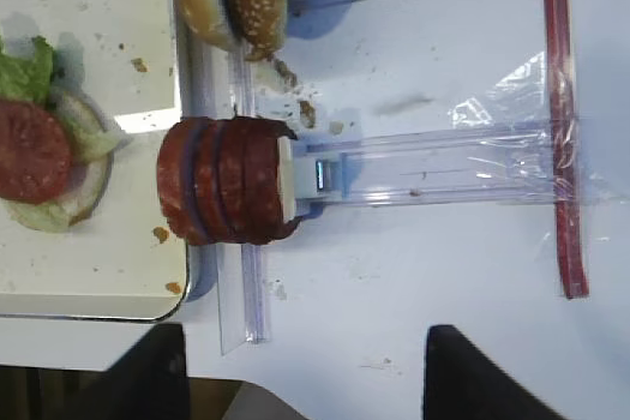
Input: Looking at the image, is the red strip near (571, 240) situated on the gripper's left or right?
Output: right
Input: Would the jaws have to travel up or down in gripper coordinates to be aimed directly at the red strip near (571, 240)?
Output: down
